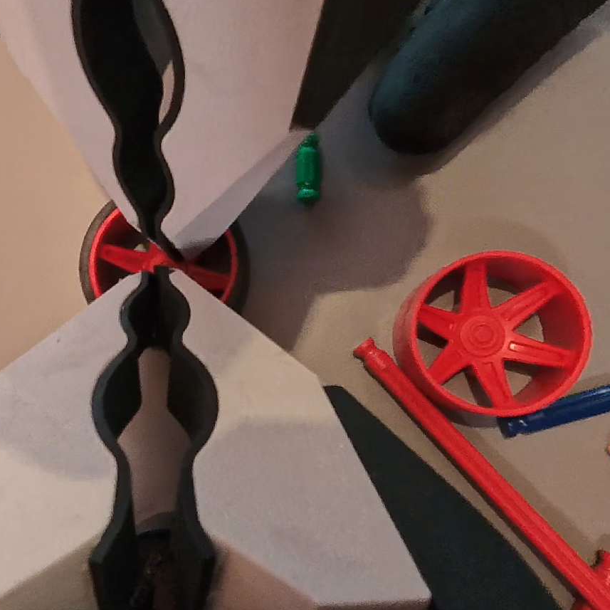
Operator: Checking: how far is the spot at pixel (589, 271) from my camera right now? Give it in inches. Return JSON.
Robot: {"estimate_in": 6.6}
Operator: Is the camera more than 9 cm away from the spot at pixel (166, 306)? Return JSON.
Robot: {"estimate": true}
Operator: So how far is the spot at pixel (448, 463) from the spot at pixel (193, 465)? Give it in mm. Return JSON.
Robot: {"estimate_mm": 96}
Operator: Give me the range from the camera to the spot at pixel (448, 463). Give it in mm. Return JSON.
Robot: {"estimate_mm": 158}
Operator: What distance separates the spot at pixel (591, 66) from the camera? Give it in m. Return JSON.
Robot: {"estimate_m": 0.174}
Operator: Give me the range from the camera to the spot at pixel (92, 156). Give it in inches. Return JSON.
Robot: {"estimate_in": 4.4}
